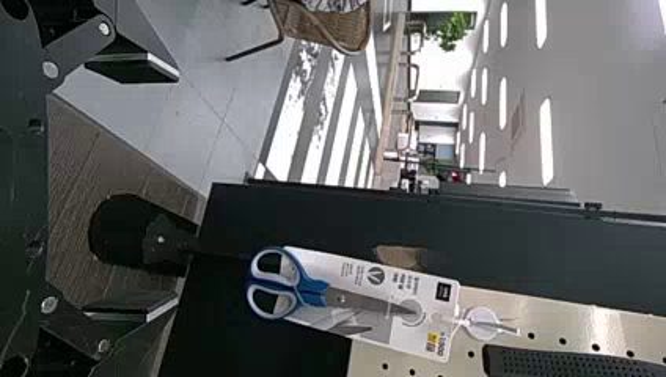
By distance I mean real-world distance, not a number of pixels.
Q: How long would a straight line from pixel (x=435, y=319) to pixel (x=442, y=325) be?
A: about 0.8 cm
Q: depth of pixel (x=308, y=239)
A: about 46.7 cm
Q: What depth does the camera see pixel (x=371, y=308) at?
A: about 32.0 cm
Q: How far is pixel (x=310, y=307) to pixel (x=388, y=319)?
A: about 8.2 cm
